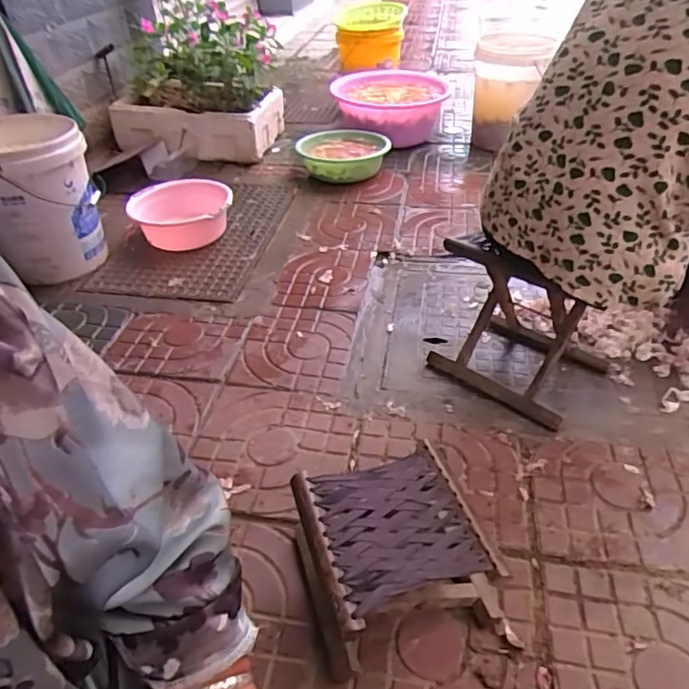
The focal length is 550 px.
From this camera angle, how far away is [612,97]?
760 mm

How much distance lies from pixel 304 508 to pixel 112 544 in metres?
0.565

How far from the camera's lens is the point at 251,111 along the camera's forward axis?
217.9cm

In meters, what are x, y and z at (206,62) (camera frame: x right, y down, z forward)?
(-0.542, -1.104, 2.144)

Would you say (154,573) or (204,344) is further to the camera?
(204,344)

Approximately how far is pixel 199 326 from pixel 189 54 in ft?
4.245

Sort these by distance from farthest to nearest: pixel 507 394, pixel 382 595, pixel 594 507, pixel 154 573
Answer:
pixel 507 394, pixel 594 507, pixel 382 595, pixel 154 573

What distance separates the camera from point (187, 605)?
0.339m

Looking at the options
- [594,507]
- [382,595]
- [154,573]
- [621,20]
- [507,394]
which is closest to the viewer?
[154,573]

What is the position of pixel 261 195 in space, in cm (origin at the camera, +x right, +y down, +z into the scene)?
(-30.6, -54.9, 202.0)

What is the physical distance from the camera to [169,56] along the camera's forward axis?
7.457ft

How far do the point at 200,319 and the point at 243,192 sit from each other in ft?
2.687

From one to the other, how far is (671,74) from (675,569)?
0.724 metres

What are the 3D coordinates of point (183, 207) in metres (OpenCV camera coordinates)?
(-0.493, -0.419, 1.679)

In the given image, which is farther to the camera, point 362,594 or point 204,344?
point 204,344

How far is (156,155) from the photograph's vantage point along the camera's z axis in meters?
2.153

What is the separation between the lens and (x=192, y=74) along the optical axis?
7.117 ft

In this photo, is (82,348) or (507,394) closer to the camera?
(82,348)

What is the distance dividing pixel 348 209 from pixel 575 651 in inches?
57.30

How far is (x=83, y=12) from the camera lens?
2.065m

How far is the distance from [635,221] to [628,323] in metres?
0.600

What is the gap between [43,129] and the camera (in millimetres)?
1441

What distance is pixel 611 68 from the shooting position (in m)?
0.765
